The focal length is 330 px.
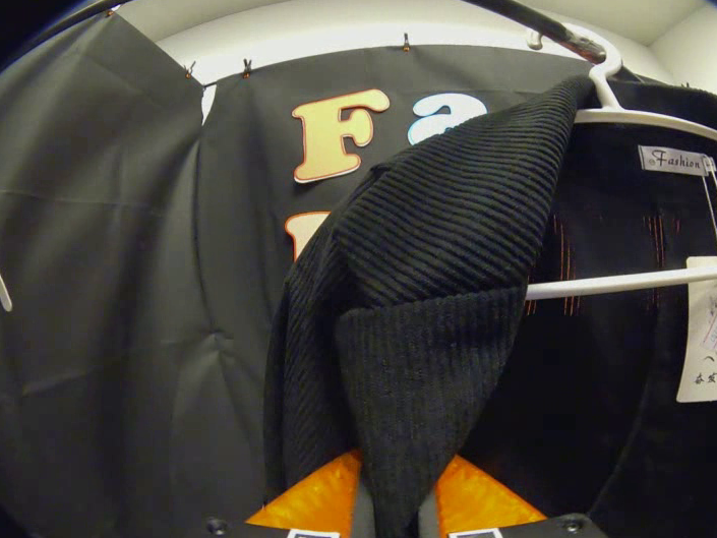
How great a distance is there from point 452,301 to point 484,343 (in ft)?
0.059

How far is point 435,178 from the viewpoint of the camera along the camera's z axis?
0.103 metres

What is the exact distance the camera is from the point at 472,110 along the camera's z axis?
2.347 feet

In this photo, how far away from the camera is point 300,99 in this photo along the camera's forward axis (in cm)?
83.0

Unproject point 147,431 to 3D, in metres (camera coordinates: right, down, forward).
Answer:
(-0.491, 0.390, 0.528)

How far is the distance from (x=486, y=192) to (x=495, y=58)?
1.026 m

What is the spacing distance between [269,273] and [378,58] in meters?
0.794

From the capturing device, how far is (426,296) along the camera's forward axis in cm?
9.1

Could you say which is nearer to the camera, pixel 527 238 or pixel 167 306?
pixel 527 238

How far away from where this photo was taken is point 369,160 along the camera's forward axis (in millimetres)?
755

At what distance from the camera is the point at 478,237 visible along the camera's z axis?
0.088 metres

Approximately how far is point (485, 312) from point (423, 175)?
0.056 m

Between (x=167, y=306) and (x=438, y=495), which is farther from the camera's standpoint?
(x=167, y=306)

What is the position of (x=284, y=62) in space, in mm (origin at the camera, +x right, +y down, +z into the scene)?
(-274, -800, 874)

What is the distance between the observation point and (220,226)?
2.650 feet

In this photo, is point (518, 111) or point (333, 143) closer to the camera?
point (518, 111)

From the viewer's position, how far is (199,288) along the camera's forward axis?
774 millimetres
